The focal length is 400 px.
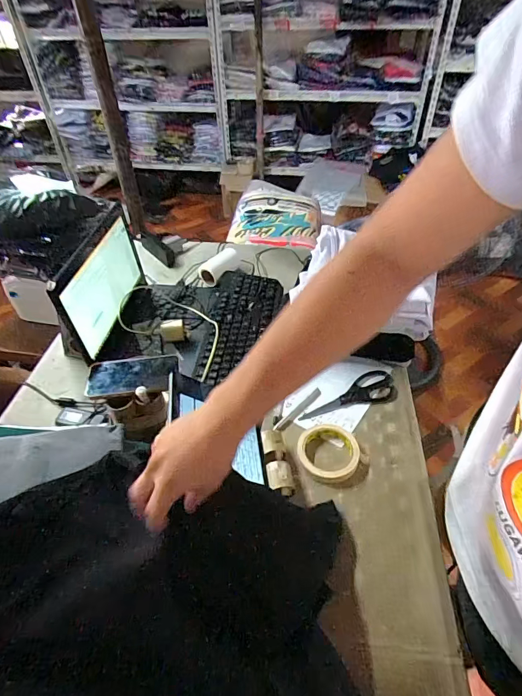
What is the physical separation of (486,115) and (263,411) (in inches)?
11.01

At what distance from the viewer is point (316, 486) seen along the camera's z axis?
62.5 centimetres

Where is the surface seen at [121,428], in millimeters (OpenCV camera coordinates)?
(-206, 118, 593)

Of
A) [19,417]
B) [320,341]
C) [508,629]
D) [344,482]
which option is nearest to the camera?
[320,341]

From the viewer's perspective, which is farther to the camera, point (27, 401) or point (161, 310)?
point (161, 310)

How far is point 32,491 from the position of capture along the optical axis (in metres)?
0.515

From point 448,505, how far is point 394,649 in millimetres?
179

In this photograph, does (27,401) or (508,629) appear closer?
(508,629)

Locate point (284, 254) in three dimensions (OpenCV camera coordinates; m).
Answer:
(0.066, -0.262, 1.121)

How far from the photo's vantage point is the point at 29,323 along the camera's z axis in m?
1.269

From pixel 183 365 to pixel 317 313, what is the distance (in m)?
0.533

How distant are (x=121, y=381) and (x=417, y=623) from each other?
52.7cm

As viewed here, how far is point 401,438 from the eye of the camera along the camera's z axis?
693 millimetres

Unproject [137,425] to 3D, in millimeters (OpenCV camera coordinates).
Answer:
(-205, 130, 667)

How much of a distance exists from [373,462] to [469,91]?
53.1 centimetres

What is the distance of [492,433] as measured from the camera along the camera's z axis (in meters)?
0.458

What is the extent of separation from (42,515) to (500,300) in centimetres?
217.0

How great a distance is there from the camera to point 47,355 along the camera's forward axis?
849mm

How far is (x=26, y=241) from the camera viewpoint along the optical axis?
1.004m

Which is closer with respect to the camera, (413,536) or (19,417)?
(413,536)

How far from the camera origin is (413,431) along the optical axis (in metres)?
0.706

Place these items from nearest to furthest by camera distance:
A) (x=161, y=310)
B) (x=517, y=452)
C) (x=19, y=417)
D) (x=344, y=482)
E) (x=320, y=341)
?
(x=517, y=452) < (x=320, y=341) < (x=344, y=482) < (x=19, y=417) < (x=161, y=310)

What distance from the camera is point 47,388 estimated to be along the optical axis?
78.8cm
